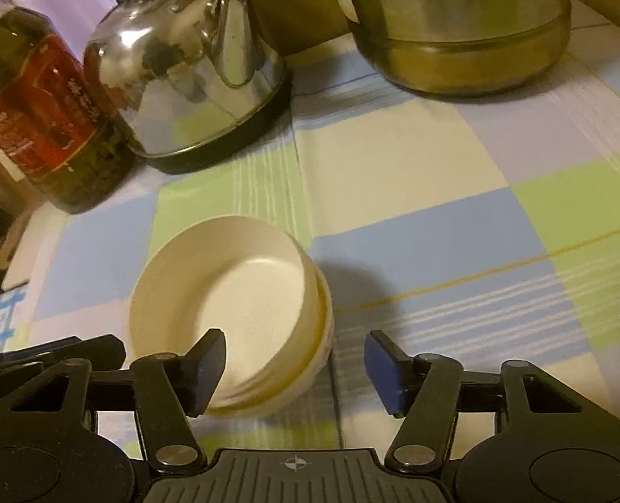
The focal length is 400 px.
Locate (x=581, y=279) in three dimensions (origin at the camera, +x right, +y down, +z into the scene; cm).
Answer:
(18.6, 2.0, 23.2)

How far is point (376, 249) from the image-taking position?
0.31m

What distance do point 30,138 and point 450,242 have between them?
18.33 inches

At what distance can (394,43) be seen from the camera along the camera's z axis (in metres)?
0.34

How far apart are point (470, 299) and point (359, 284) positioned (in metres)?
0.08

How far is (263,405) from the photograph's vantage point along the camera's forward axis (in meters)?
0.21

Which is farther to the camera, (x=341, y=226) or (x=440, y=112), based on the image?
(x=440, y=112)

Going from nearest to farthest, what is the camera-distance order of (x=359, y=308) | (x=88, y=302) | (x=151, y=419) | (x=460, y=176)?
1. (x=151, y=419)
2. (x=359, y=308)
3. (x=460, y=176)
4. (x=88, y=302)

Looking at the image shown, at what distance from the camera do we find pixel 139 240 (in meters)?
0.42

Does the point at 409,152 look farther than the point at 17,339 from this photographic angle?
No

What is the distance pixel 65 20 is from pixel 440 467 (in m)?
1.63

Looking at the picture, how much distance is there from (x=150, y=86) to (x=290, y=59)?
234mm

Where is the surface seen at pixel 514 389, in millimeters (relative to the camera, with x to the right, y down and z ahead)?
(44, 30, 76)

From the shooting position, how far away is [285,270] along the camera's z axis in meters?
0.26

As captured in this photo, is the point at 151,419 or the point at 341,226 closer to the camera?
the point at 151,419

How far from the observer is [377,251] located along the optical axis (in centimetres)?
30.7

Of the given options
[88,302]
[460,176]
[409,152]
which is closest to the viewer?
[460,176]

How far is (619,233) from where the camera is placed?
0.772 feet

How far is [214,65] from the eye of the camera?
1.196ft

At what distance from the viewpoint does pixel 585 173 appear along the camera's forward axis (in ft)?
0.90

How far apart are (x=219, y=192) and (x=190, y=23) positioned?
18.1 centimetres

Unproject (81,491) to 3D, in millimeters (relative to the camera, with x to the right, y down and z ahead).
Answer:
(-32, 35, 44)

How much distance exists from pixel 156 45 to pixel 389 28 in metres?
0.23
